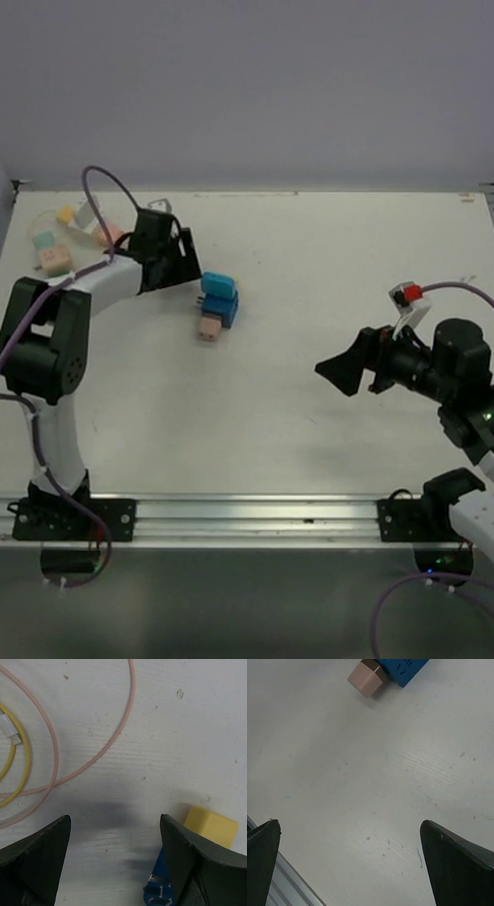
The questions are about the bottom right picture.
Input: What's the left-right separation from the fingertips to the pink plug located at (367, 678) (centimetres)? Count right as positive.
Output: 2.1
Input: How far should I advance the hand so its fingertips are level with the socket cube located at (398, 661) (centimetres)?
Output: 27.8
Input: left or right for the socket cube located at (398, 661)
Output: right
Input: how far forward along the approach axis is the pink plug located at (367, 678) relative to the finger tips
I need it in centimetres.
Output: 27.4
